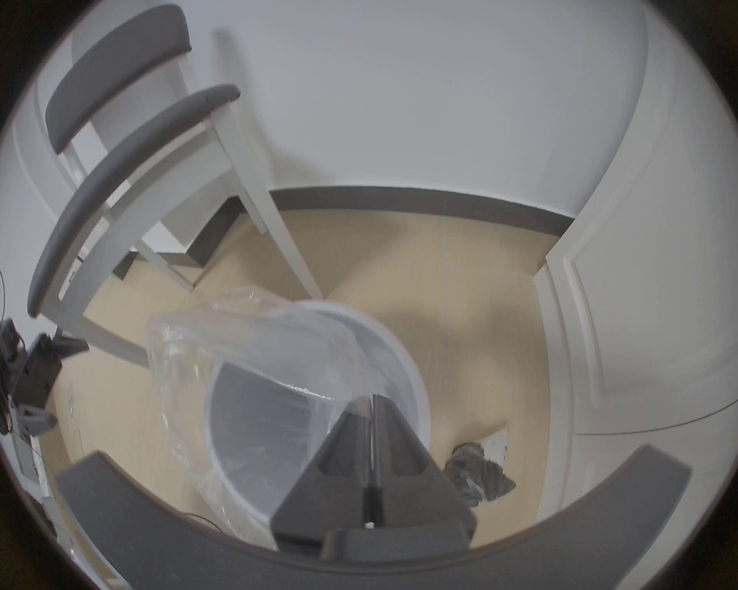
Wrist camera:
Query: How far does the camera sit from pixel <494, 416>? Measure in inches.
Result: approximately 12.7 inches
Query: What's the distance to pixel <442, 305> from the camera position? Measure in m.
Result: approximately 0.451 meters
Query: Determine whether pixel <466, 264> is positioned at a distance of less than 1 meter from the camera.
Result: yes
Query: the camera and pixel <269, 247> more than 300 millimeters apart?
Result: yes
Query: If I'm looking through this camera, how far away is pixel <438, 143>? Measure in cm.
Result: approximately 40.9 centimeters
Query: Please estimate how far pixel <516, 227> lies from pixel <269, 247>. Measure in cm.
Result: approximately 81.8 centimeters
